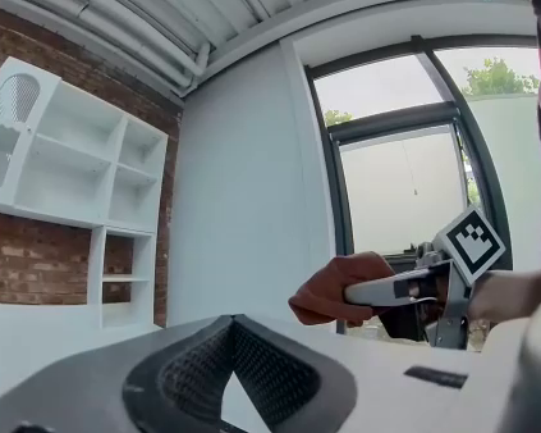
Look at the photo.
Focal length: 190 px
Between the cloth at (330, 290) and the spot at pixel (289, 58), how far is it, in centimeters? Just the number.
157
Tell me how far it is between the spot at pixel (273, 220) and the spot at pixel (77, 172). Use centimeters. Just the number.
115
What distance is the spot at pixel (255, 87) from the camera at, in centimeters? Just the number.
131
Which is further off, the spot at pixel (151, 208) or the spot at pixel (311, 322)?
spot at pixel (151, 208)
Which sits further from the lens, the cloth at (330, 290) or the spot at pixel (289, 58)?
spot at pixel (289, 58)
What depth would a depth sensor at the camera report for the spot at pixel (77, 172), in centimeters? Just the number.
74
